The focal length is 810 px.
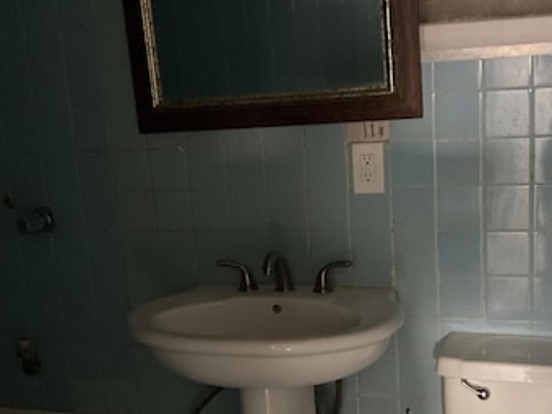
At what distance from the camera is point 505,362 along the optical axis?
1696 millimetres

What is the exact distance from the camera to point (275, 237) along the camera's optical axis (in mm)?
2033

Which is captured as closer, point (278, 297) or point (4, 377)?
point (278, 297)

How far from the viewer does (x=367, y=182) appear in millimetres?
1919

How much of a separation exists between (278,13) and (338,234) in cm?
54

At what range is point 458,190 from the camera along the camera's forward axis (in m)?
1.85

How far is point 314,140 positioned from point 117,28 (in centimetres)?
58

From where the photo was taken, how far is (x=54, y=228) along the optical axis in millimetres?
2236

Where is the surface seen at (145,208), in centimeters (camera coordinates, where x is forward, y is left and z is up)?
(214, 34, -1)

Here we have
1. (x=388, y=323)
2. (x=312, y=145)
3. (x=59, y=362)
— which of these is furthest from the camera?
(x=59, y=362)

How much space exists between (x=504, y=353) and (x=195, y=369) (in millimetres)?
679

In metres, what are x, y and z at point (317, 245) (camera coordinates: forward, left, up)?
(2.00, -0.10, -0.10)

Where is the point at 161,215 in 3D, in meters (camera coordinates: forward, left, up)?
(2.13, 0.30, -0.02)

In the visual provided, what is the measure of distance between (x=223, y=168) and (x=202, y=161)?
2.3 inches

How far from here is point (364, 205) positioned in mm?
1937

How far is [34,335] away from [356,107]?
1152 millimetres

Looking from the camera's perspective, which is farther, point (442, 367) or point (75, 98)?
point (75, 98)

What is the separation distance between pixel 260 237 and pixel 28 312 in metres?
0.76

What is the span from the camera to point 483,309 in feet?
6.13

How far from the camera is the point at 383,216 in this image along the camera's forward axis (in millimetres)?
1923

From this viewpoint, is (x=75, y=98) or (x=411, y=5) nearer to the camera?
(x=411, y=5)

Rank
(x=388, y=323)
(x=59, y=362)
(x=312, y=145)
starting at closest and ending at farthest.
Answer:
(x=388, y=323) < (x=312, y=145) < (x=59, y=362)

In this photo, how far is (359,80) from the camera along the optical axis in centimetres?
187
